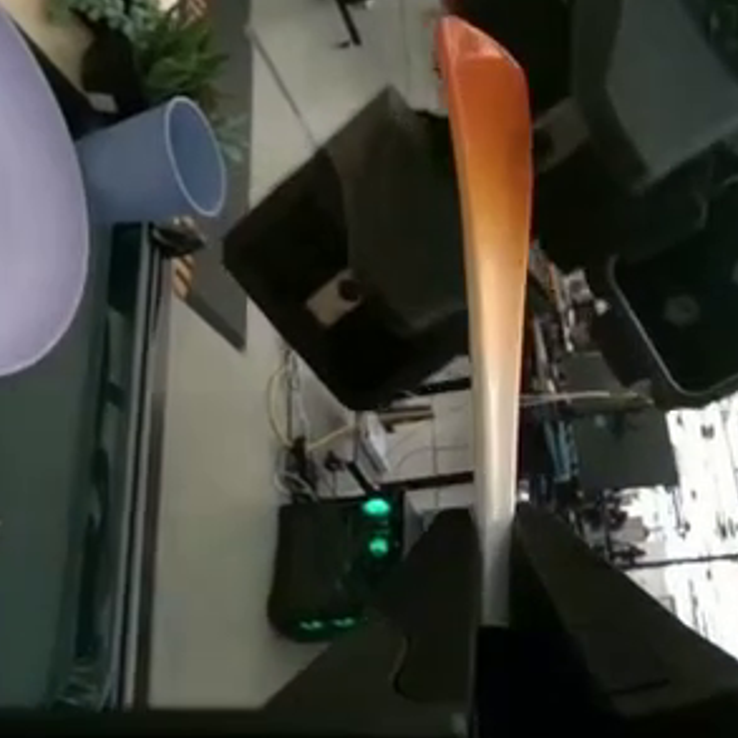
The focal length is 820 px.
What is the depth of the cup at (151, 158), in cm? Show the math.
True size ≈ 8.0 cm
Endpoints: (140, 115), (167, 222)
Apparent size = √((167 − 140)² + (222 − 115)²) = 110 px
Distance = focal length × true size ÷ apparent size = 820 × 8.0 ÷ 110 = 59.6 cm
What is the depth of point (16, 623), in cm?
50.4
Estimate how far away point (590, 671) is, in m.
0.065
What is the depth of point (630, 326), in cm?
21.5
